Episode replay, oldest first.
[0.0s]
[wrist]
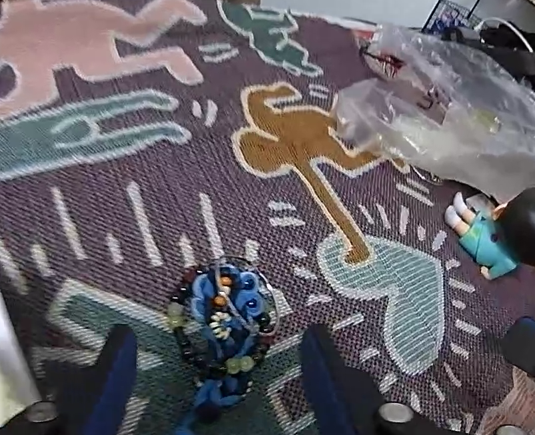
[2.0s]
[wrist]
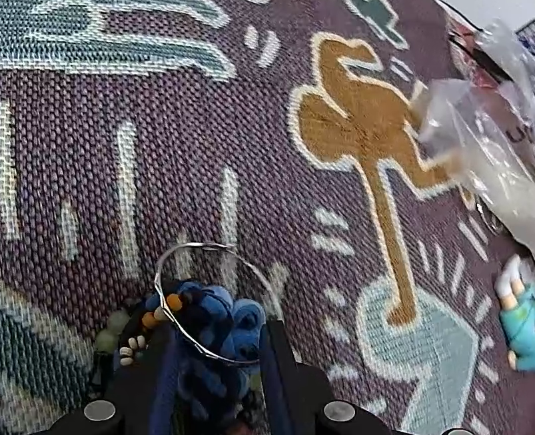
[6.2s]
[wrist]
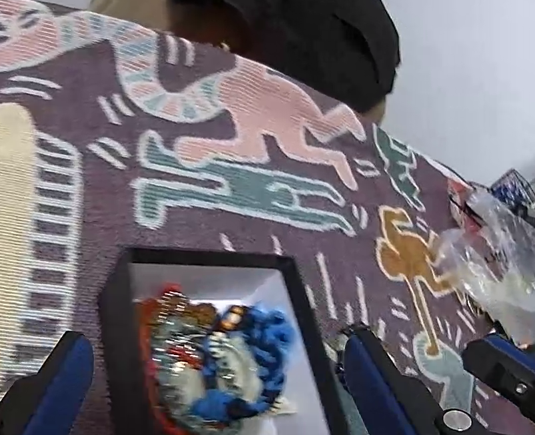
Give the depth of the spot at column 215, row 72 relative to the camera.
about 395 mm
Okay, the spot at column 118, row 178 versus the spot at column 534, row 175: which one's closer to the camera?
the spot at column 118, row 178
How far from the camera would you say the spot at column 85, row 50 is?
about 325 mm
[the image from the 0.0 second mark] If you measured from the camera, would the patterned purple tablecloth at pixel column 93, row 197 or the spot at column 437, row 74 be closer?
the patterned purple tablecloth at pixel column 93, row 197
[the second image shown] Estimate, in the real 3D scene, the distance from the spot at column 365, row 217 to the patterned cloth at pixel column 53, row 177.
about 148 mm
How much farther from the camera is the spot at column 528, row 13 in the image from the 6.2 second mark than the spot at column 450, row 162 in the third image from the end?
567 mm
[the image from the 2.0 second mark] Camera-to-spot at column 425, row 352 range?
about 202 mm
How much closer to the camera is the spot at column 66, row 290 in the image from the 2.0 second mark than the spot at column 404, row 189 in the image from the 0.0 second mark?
233 mm
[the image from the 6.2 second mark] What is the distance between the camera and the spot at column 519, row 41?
about 915 mm
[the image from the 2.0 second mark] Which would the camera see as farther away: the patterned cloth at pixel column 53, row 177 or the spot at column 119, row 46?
the spot at column 119, row 46
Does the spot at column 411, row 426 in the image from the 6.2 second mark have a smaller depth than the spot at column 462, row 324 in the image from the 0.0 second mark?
yes
